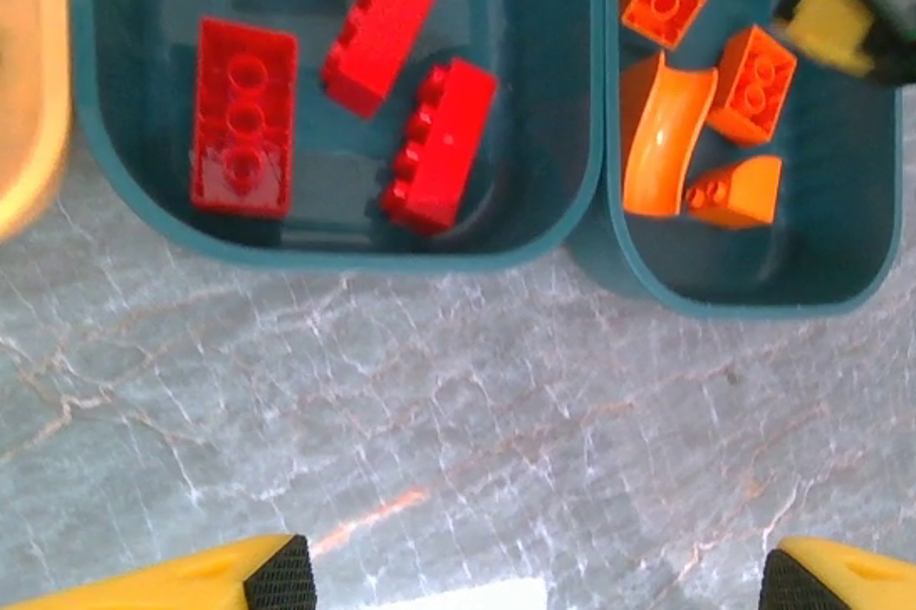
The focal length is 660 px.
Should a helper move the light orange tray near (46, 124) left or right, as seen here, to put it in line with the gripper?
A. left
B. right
B.
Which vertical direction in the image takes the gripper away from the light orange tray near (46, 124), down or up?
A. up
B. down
B.
